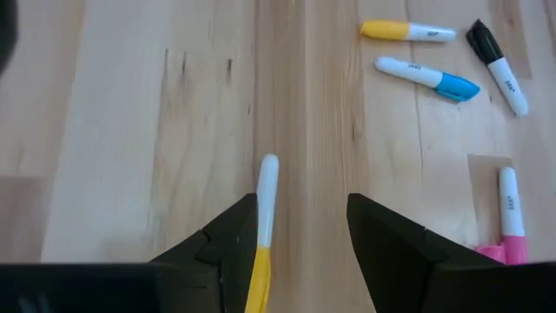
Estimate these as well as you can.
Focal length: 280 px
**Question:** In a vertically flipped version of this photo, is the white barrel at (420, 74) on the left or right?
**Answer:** right

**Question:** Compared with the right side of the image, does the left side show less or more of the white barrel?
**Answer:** less

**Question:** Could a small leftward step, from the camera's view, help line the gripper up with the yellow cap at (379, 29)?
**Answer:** no

